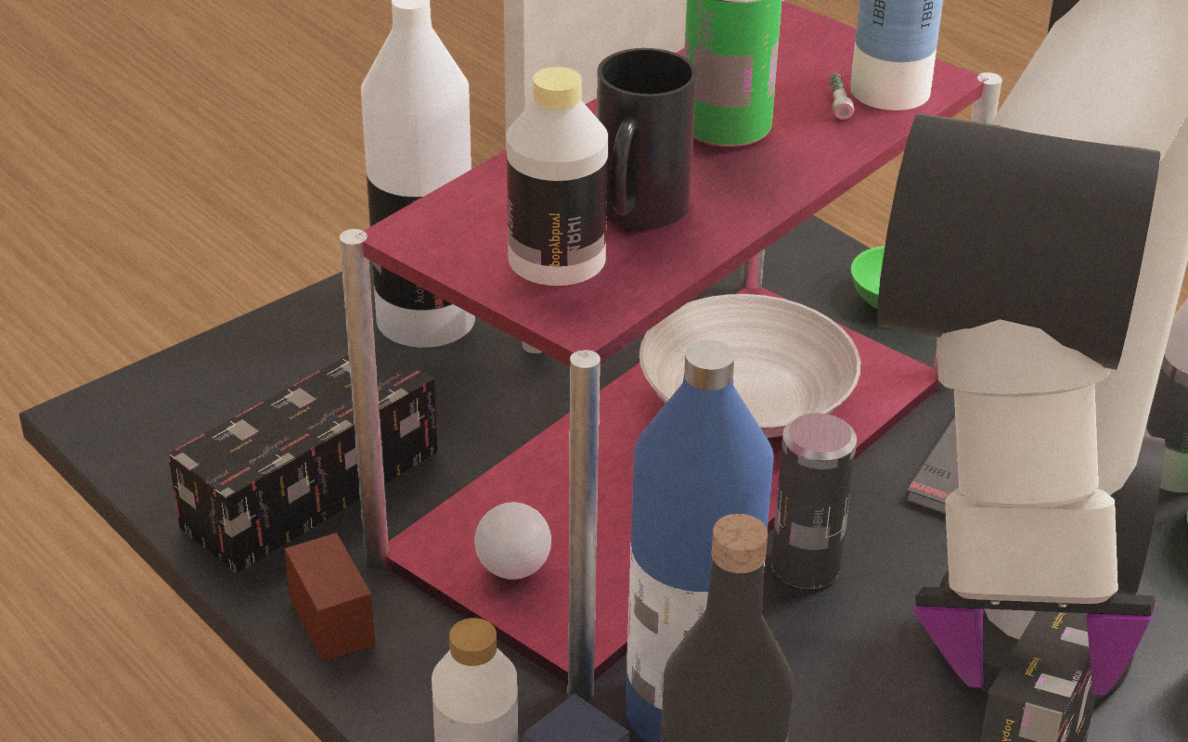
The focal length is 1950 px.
Input: In three-dimensional space, how far apart are the mug at (647, 134) and the ball at (512, 541)?
1: 33 cm
2: 165 cm
3: 56 cm
4: 96 cm
Output: 1
Input: In three-dimensional space, how far apart are point (251, 543) and the bottle at (729, 652)?
1: 50 cm
2: 30 cm
Output: 1
Input: In three-dimensional space, how far apart are the box at (296, 459) and point (122, 176)?
1: 86 cm
2: 40 cm
3: 185 cm
Output: 3
Input: In three-dimensional space, how far apart are point (762, 441) and point (765, 477) in centimetres?
Output: 2 cm
